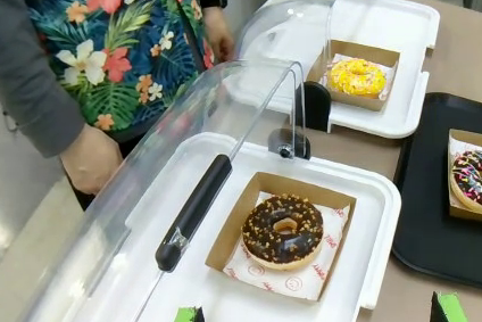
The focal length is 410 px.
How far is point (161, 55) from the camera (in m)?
0.617
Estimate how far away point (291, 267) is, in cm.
44.1
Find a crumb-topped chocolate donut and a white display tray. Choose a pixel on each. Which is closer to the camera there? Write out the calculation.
Crumb-topped chocolate donut: at (284, 229), depth: about 46.8 cm
White display tray: at (400, 26), depth: about 82.6 cm
Compare the depths: 46.8 < 82.6
Closer to the camera: crumb-topped chocolate donut
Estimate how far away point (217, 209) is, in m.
0.509
